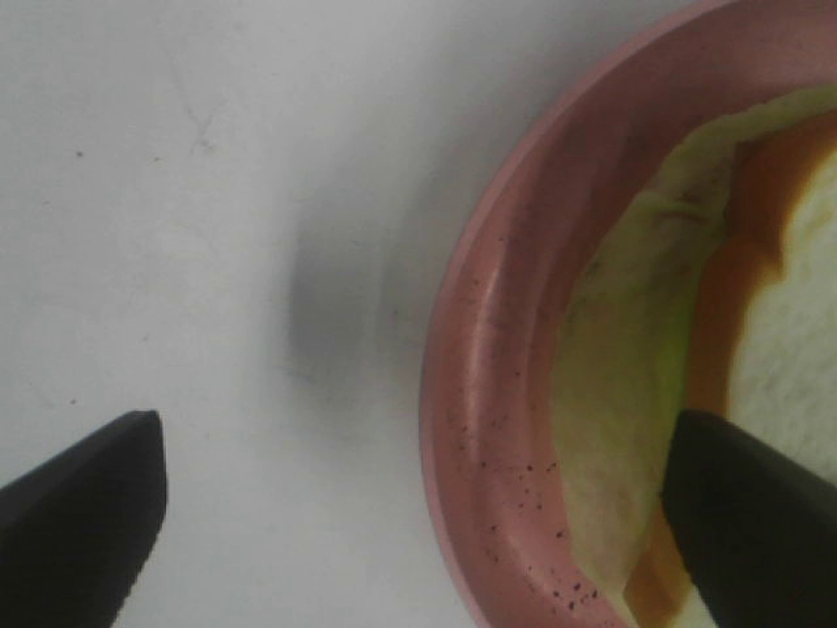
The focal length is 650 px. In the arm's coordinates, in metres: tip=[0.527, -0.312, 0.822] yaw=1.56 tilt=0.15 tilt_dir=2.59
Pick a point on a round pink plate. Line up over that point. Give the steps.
Round pink plate: pixel (725, 55)
Where the gripper would land: (393, 339)
Error right in the picture ~ 0.082 m
Error up in the picture ~ 0.078 m
Picture right, in the arm's axes = (cos(yaw), sin(yaw)) = (cos(1.56), sin(1.56)) = (0.011, 1.000)
Picture up, in the arm's axes = (-sin(yaw), cos(yaw)) = (-1.000, 0.011)
Move = error right * picture right + error up * picture up = 0.082 * (0.011, 1.000) + 0.078 * (-1.000, 0.011) = (-0.077, 0.083) m
Goal = tip + move = (0.527, -0.312) + (-0.077, 0.083) = (0.450, -0.229) m
Distance to move = sqrt((-0.077)**2 + 0.083**2) = 0.113 m
Already lined up (within 0.02 m)? 0.113 >= 0.02, so no
